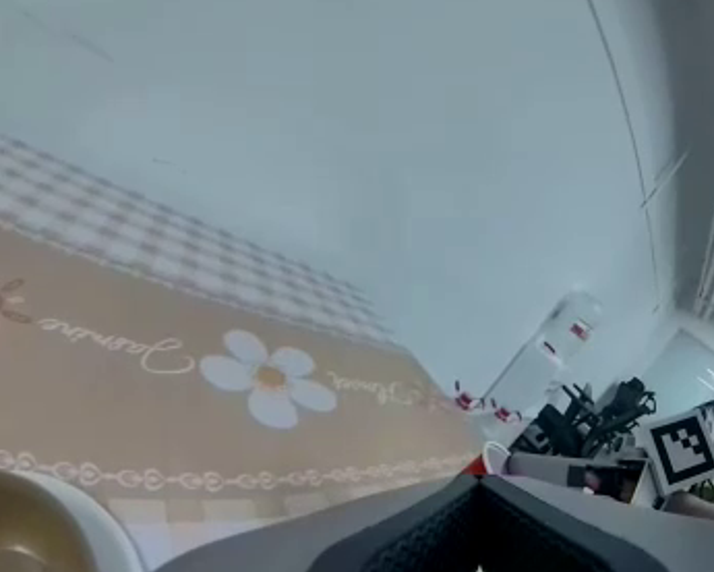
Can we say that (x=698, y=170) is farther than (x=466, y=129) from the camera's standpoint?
Yes

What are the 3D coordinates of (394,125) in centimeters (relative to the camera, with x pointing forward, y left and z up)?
(88.0, -8.5, 46.8)

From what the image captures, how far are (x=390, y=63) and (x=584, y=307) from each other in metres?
1.68

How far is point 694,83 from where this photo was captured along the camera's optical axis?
106.4 centimetres

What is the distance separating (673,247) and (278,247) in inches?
131.02

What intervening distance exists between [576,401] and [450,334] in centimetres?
128.4

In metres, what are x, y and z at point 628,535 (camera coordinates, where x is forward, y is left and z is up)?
(0.038, -0.055, -0.056)

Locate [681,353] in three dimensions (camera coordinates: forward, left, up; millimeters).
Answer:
(2705, -4433, -880)

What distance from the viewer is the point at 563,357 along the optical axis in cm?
160.5

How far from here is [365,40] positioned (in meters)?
0.74

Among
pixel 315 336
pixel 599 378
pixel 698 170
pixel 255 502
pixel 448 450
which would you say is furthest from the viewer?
pixel 599 378

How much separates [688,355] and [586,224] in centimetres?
373.8

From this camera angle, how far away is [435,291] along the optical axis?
1248 mm

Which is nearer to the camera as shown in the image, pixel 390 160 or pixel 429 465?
pixel 429 465

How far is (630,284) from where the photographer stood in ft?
6.39

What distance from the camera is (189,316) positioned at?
45.3 centimetres

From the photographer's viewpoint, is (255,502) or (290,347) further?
(290,347)

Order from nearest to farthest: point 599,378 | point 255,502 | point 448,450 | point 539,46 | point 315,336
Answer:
point 255,502 → point 448,450 → point 315,336 → point 539,46 → point 599,378

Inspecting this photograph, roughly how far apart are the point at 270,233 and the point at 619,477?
0.93 meters

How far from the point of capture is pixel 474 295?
4.418 feet

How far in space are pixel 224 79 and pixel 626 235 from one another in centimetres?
227.4

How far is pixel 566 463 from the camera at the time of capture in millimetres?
199

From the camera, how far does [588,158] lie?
1159 mm
